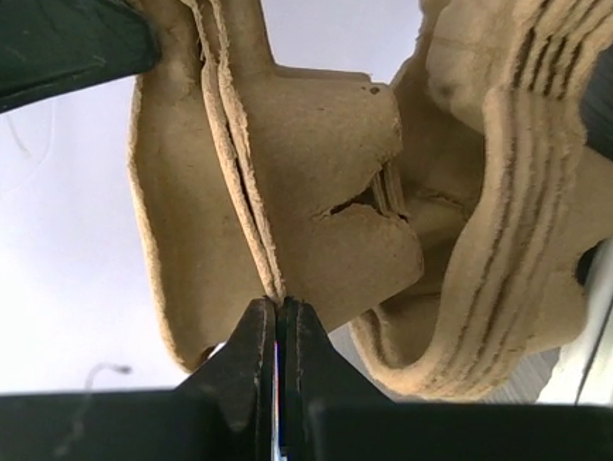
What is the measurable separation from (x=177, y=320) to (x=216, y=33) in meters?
0.072

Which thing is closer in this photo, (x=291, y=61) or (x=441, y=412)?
(x=441, y=412)

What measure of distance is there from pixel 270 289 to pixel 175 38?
0.217 feet

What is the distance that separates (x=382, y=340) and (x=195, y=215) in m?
0.071

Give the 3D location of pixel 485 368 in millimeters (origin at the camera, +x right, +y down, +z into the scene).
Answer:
(50, 38, 153)

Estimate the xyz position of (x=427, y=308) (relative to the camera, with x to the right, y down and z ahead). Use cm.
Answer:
(3.8, 2.5, 17.4)

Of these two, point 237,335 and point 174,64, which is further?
point 174,64

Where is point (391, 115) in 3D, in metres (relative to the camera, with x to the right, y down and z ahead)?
(0.022, -0.030, 0.146)

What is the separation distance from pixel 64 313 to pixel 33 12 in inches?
16.46

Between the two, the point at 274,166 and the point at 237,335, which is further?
the point at 274,166

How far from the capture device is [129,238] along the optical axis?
45.5 centimetres

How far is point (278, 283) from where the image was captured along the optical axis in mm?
141

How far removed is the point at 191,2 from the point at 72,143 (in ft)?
0.980

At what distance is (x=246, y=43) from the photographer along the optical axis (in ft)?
0.432

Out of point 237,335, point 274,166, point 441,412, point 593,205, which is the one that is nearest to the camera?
point 441,412

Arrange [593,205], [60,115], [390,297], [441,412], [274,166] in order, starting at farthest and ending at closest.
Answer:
[60,115] → [390,297] → [593,205] → [274,166] → [441,412]

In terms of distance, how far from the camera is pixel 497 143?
0.135m

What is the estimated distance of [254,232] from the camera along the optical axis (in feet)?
0.446

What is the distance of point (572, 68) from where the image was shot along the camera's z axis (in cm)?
13.7

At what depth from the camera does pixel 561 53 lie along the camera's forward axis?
13.3cm

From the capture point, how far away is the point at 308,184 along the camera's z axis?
140 mm

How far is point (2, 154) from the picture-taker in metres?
0.385

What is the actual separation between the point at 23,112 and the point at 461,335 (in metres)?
0.340
